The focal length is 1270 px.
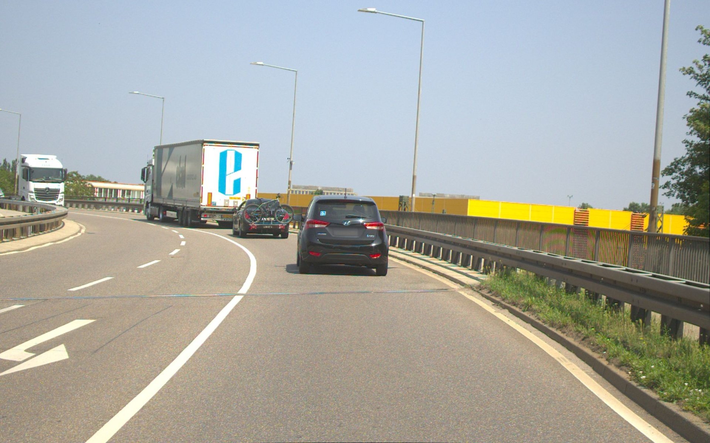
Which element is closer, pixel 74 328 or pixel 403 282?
pixel 74 328

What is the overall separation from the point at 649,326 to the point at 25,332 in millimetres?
6804

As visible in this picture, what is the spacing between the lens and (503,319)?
16.8 m

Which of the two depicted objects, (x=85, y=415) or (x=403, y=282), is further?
(x=403, y=282)

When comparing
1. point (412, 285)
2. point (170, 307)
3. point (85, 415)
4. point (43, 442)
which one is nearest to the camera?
point (43, 442)

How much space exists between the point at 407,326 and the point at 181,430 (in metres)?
7.38

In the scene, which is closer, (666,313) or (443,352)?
(666,313)

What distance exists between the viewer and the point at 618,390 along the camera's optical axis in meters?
10.4

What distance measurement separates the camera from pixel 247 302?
18408mm

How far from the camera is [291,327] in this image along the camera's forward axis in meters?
15.2

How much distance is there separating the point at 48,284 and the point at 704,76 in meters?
14.0

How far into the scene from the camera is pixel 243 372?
36.7 feet

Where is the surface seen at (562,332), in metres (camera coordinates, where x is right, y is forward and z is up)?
(2.34, 14.18, -1.29)

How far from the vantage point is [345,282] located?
76.4 feet

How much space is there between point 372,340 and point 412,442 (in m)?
5.75

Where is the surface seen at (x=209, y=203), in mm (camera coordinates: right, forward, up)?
(-6414, 56933, 606)

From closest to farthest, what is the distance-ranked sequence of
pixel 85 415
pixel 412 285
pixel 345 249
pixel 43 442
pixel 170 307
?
pixel 43 442 < pixel 85 415 < pixel 170 307 < pixel 412 285 < pixel 345 249

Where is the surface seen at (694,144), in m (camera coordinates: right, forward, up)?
(6.67, 24.72, 1.41)

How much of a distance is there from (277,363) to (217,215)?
145 ft

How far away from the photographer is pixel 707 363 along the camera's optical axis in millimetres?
10120

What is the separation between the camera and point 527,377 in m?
11.2

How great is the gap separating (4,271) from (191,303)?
6732mm

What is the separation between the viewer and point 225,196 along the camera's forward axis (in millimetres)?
55599
